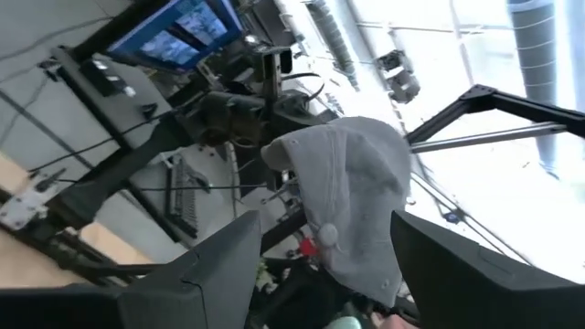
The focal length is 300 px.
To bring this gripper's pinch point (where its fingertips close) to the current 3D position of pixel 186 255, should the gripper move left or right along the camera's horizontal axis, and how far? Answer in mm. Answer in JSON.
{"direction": "left", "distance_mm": 36}

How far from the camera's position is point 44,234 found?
0.623 metres

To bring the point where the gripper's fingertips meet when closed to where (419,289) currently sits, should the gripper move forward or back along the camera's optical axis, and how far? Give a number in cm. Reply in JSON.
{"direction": "back", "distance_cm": 2.3}

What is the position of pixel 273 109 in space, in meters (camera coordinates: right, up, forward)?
(-0.025, 0.070, 0.353)

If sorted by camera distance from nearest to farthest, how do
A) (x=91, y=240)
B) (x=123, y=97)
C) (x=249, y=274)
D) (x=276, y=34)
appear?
(x=249, y=274), (x=91, y=240), (x=123, y=97), (x=276, y=34)

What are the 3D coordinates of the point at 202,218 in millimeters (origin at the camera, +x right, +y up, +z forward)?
(-375, -208, 1200)

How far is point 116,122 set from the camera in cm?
95.4

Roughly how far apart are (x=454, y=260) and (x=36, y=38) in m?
3.684

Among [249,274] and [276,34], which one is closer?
[249,274]

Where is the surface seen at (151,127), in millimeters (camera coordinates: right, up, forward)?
(-551, 154, 1130)

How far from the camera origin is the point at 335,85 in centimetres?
524.7

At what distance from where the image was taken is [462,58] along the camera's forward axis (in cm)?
287.7

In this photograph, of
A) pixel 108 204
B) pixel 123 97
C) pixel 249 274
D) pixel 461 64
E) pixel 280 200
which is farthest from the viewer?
pixel 280 200

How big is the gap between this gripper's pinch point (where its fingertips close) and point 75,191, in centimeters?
69.0

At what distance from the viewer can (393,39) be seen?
153.84 inches

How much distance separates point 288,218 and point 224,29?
3.225 ft

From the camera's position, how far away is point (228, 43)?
1.537 meters

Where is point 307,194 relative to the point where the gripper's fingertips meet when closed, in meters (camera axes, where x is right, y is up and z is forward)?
(0.000, -0.003, 0.134)

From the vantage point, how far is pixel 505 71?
254.0cm

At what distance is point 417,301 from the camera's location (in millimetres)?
87

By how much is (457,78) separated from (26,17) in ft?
13.888

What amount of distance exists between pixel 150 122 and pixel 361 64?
4.097 meters

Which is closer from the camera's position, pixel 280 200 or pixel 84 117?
pixel 84 117

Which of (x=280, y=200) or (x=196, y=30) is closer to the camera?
(x=196, y=30)

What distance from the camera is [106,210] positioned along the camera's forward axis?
2.130m

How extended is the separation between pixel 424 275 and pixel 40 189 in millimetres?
879

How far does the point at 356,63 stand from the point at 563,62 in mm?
3177
